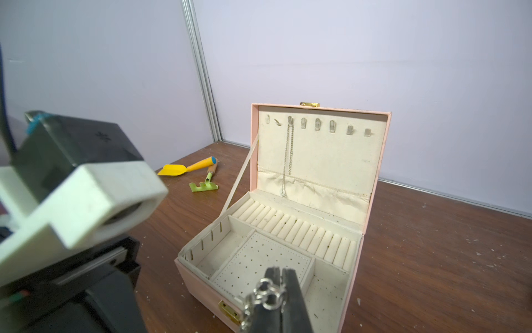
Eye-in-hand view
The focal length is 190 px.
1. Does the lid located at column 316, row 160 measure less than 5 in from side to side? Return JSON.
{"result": false}
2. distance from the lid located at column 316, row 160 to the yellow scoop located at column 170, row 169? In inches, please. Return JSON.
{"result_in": 21.5}
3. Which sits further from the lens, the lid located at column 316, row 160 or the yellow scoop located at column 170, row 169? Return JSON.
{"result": "yellow scoop"}
